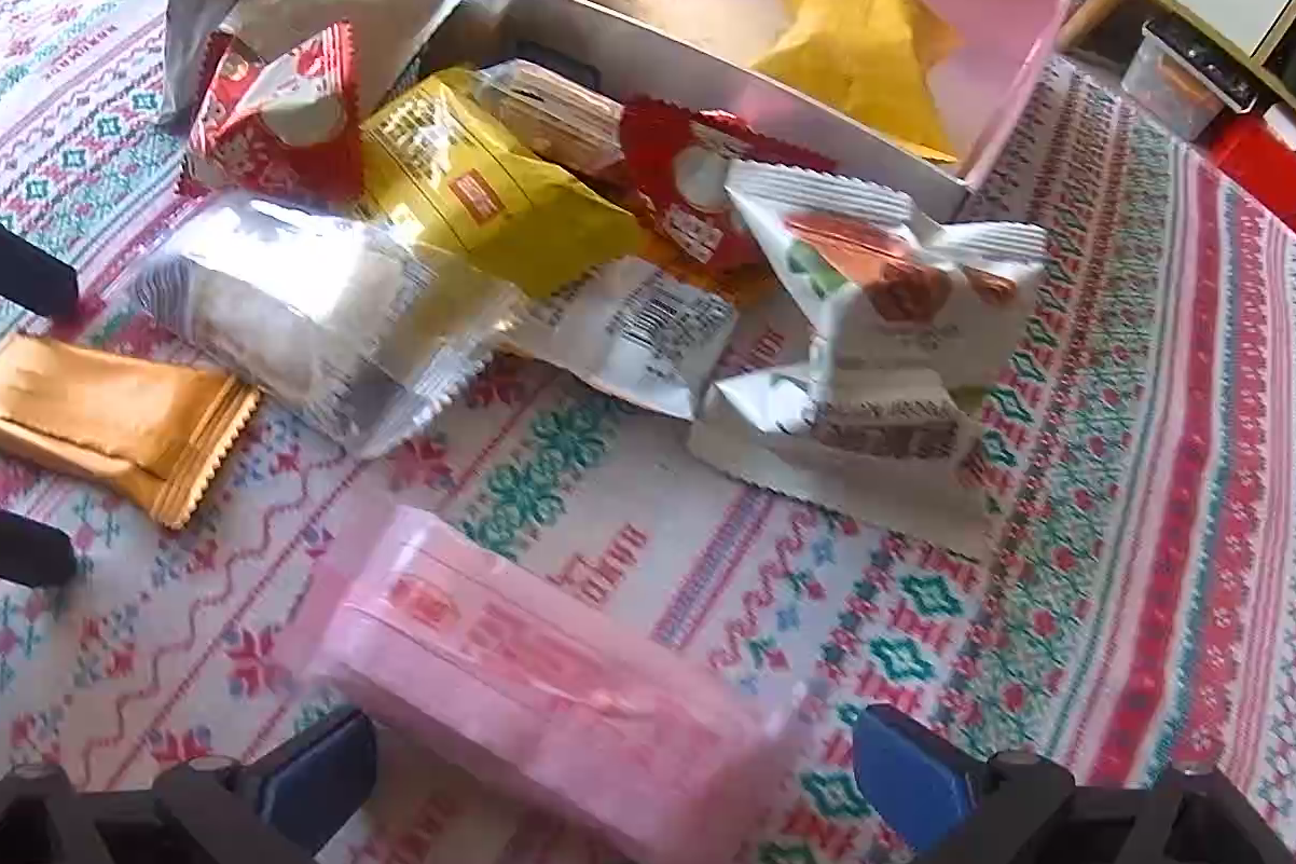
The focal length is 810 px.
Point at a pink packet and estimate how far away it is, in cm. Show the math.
Location: (535, 681)
Edge pixels: (504, 793), (605, 615)
Size in the image = √((605 − 504)² + (793 − 615)²) = 205 px
Actual size ≈ 3.7 cm
Depth = focal length × actual size ÷ size in the image = 810 × 3.7 ÷ 205 = 14.6 cm
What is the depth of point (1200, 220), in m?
0.270
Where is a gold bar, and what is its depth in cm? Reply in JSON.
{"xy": [102, 423], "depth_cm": 16.7}
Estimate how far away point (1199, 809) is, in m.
0.068
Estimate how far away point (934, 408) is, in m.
0.160
